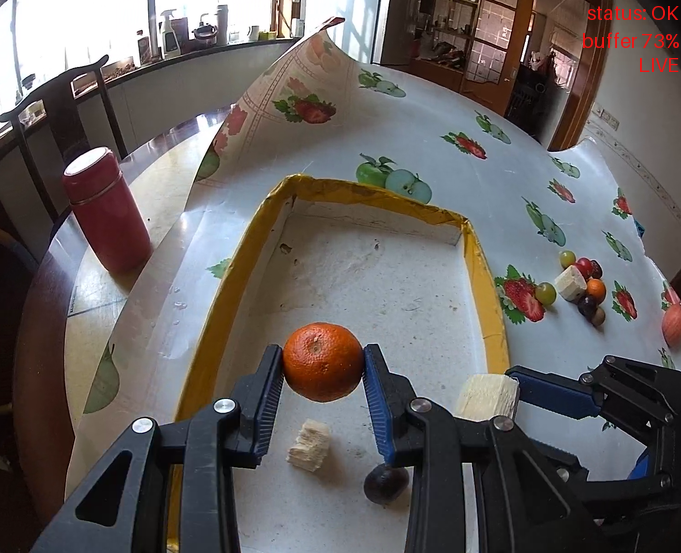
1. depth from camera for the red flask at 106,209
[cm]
~18.9 centimeters
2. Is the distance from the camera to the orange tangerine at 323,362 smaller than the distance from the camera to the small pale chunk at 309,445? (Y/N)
Y
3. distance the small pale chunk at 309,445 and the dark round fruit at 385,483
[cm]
~4.8 centimeters
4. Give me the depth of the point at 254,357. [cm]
~18.0 centimeters
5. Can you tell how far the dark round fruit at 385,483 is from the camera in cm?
~12.1 centimeters
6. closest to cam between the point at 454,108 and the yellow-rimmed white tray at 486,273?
the yellow-rimmed white tray at 486,273
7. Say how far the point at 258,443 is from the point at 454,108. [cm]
~59.8 centimeters
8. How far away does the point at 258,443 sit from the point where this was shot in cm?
~6.8 centimeters
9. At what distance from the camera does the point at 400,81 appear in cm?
~44.2 centimeters
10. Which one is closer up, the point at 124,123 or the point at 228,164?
the point at 228,164
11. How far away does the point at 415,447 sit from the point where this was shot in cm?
~6.6 centimeters
